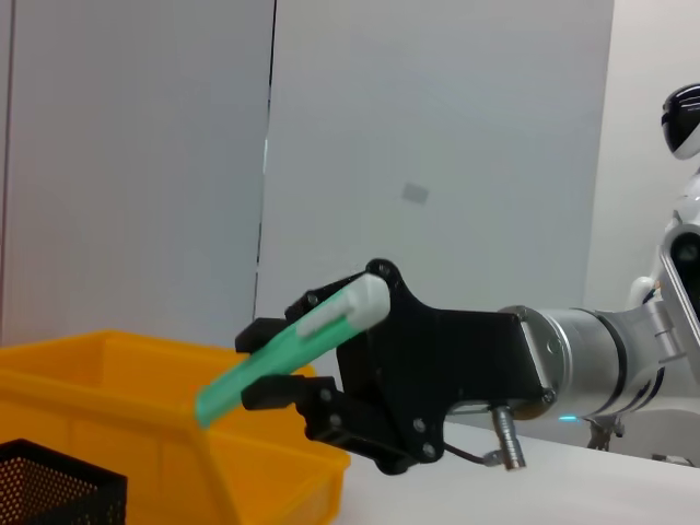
Input: Which lies at the greater depth: the spot at [557, 295] or the spot at [19, 175]?
Output: the spot at [557, 295]
Input: Next: depth of the spot at [676, 82] minus depth of the spot at [483, 115]. Give it in centimetres.
Output: 156.1 cm
Input: Let me know the depth of the spot at [465, 219]. Give it in centimetres.
Output: 80.7 cm
Input: Say the depth of the spot at [601, 214]. Give it in centimetres.
Output: 244.3 cm
Input: How far from the spot at [483, 115] is the spot at [601, 214]? Give it in centimetres.
Output: 182.2 cm
Input: Does the gap between the lens and the spot at [602, 36] exceed 32 cm?
Output: yes
Input: what's the real distance the spot at [19, 175] to the spot at [602, 36]
Give it in centimetres.
Output: 62.1 cm
